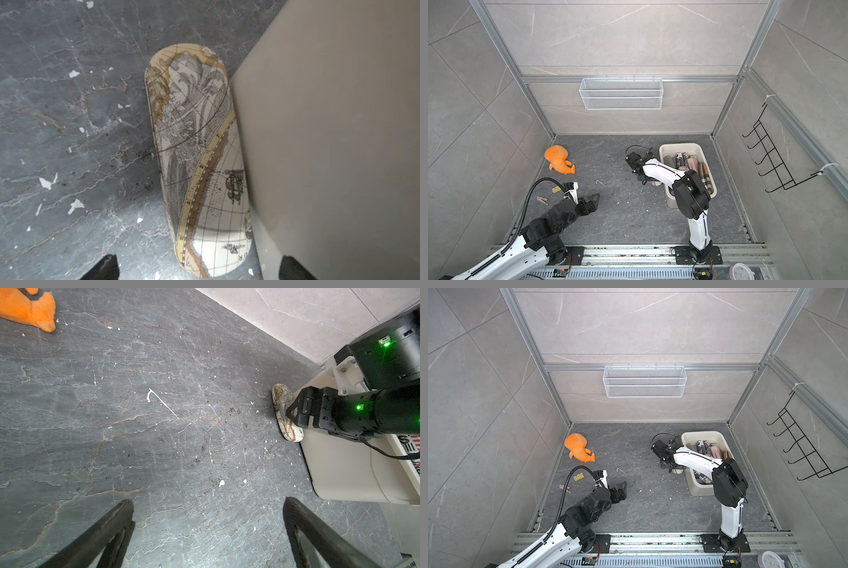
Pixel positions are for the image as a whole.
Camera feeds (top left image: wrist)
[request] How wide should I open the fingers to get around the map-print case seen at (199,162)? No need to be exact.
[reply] Approximately 6 cm.
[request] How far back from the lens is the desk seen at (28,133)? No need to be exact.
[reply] Approximately 13 cm.
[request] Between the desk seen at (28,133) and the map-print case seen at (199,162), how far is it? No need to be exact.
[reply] Approximately 12 cm.
